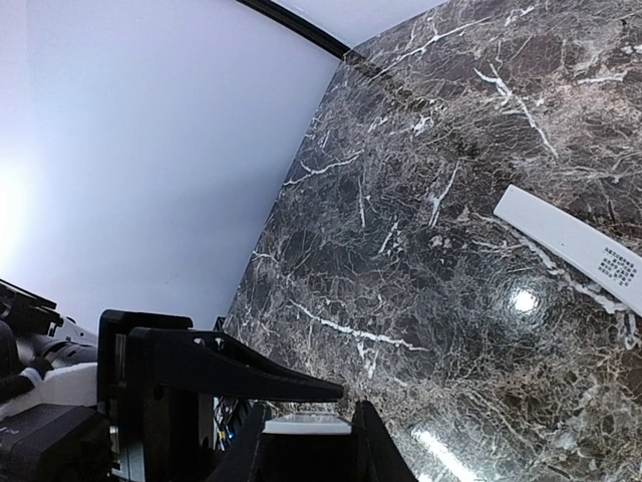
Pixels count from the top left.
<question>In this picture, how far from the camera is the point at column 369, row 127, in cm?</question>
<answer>~49.2 centimetres.</answer>
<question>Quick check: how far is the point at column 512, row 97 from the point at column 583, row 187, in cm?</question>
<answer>~12.6 centimetres.</answer>
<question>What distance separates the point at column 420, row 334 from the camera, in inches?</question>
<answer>~10.9 inches.</answer>
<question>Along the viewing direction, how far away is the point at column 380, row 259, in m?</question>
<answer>~0.363 metres.</answer>
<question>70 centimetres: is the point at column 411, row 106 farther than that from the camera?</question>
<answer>No.</answer>
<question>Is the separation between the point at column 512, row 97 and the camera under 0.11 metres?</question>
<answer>No.</answer>
